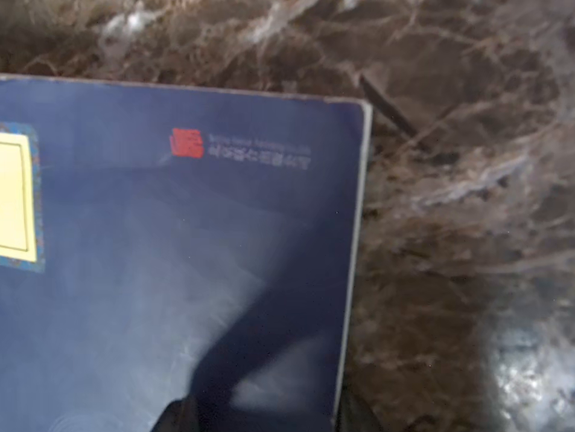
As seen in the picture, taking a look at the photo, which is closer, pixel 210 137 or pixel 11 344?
pixel 210 137

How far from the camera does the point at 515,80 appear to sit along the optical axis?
0.083 meters

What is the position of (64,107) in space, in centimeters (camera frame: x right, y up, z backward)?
(-5.0, 2.3, -8.7)

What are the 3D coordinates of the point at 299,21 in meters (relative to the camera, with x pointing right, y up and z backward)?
(0.002, 0.041, -0.090)

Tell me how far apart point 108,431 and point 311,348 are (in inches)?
2.28

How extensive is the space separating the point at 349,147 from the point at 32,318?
0.289 feet

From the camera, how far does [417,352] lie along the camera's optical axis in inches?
3.77

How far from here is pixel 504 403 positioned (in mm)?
93

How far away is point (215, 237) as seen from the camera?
0.286 ft

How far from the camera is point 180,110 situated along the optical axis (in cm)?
8.3

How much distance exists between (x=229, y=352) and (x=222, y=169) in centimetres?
3.8

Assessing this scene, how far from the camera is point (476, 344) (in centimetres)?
9.3

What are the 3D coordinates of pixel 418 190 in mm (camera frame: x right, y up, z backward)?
(28, 6, -90)

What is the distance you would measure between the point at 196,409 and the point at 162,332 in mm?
19

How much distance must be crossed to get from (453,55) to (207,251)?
0.211 feet

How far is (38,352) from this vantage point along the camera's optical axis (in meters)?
0.103

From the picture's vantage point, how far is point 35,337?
103 millimetres

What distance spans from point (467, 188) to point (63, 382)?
10.7cm

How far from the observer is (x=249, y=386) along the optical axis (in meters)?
0.093
